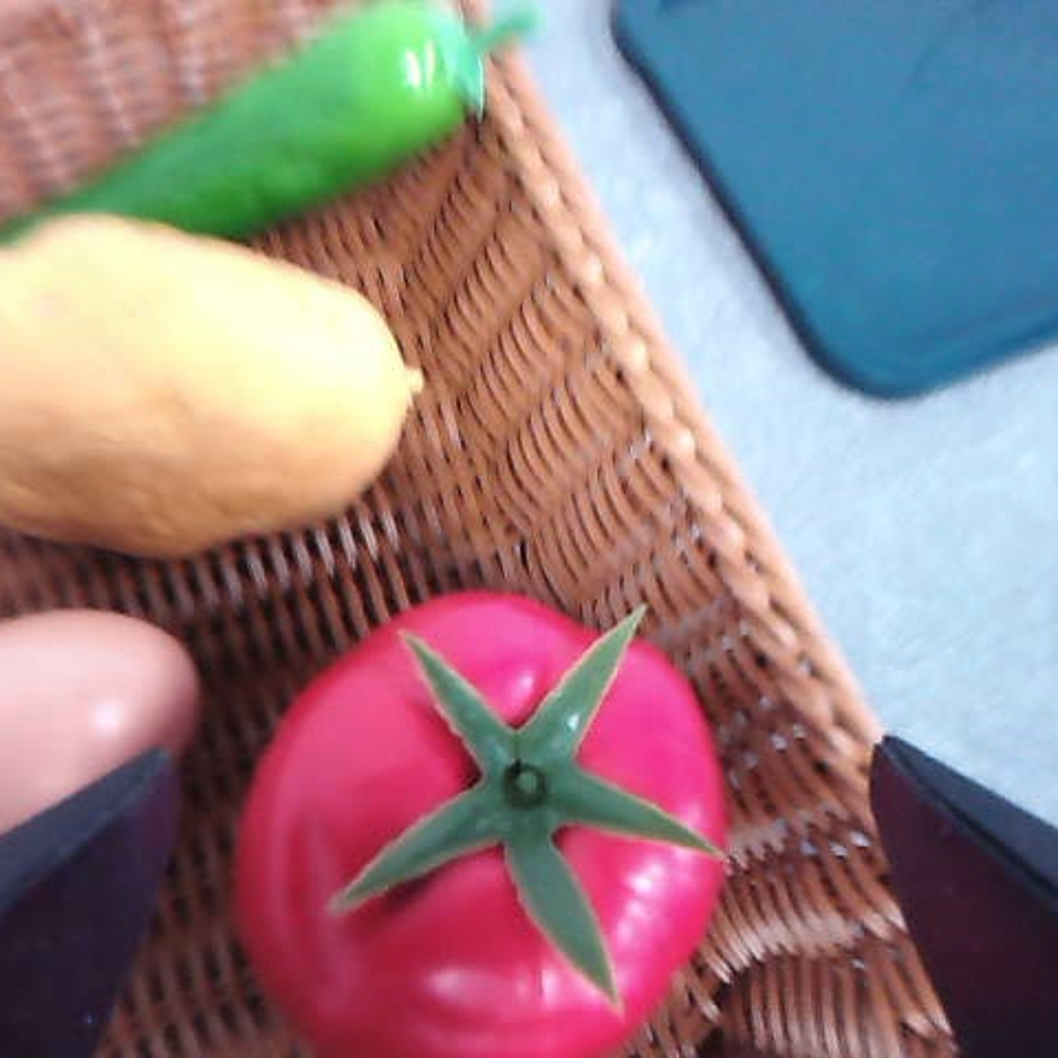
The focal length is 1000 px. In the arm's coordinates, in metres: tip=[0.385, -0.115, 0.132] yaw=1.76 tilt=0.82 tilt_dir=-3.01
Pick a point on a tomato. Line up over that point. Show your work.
Tomato: at (479, 827)
Where the gripper would land: (526, 812)
Error right in the picture ≈ -0.007 m
Error up in the picture ≈ -0.002 m
Picture right, in the arm's axes = (cos(yaw), sin(yaw)) = (cos(1.76), sin(1.76)) = (-0.188, 0.982)
Picture up, in the arm's axes = (-sin(yaw), cos(yaw)) = (-0.982, -0.188)
Move = error right · picture right + error up · picture up = -0.007 · (-0.188, 0.982) + (-0.002) · (-0.982, -0.188) = (0.003, -0.006) m
Target = tip + move = (0.385, -0.115) + (0.003, -0.006) = (0.388, -0.121) m
Length of the move = √(0.003² + (-0.006)²) = 0.007 m
Lined up before the move (within 0.02 m)? 0.007 < 0.02, so yes
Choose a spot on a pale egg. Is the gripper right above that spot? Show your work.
Pale egg: at (12, 730)
Where the gripper would land: (526, 812)
Error right in the picture ≈ -0.089 m
Error up in the picture ≈ 0.020 m
Picture right, in the arm's axes = (cos(yaw), sin(yaw)) = (cos(1.76), sin(1.76)) = (-0.188, 0.982)
Picture up, in the arm's axes = (-sin(yaw), cos(yaw)) = (-0.982, -0.188)
Move = error right · picture right + error up · picture up = -0.089 · (-0.188, 0.982) + 0.020 · (-0.982, -0.188) = (-0.003, -0.091) m
Target = tip + move = (0.385, -0.115) + (-0.003, -0.091) = (0.382, -0.206) m
Length of the move = √((-0.003)² + (-0.091)²) = 0.091 m
Lined up (within 0.02 m)? 0.091 ≥ 0.02, so no
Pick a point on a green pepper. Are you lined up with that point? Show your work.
Green pepper: at (281, 137)
Where the gripper would land: (526, 812)
Error right in the picture ≈ -0.052 m
Error up in the picture ≈ 0.148 m
Picture right, in the arm's axes = (cos(yaw), sin(yaw)) = (cos(1.76), sin(1.76)) = (-0.188, 0.982)
Picture up, in the arm's axes = (-sin(yaw), cos(yaw)) = (-0.982, -0.188)
Move = error right · picture right + error up · picture up = -0.052 · (-0.188, 0.982) + 0.148 · (-0.982, -0.188) = (-0.136, -0.079) m
Target = tip + move = (0.385, -0.115) + (-0.136, -0.079) = (0.249, -0.194) m
Length of the move = √((-0.136)² + (-0.079)²) = 0.157 m
Lined up (within 0.02 m)? 0.157 ≥ 0.02, so no
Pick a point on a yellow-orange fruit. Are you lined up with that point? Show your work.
Yellow-orange fruit: at (148, 382)
Where the gripper would land: (526, 812)
Error right in the picture ≈ -0.068 m
Error up in the picture ≈ 0.078 m
Picture right, in the arm's axes = (cos(yaw), sin(yaw)) = (cos(1.76), sin(1.76)) = (-0.188, 0.982)
Picture up, in the arm's axes = (-sin(yaw), cos(yaw)) = (-0.982, -0.188)
Move = error right · picture right + error up · picture up = -0.068 · (-0.188, 0.982) + 0.078 · (-0.982, -0.188) = (-0.064, -0.081) m
Target = tip + move = (0.385, -0.115) + (-0.064, -0.081) = (0.321, -0.196) m
Length of the move = √((-0.064)² + (-0.081)²) = 0.103 m
Lined up (within 0.02 m)? 0.103 ≥ 0.02, so no
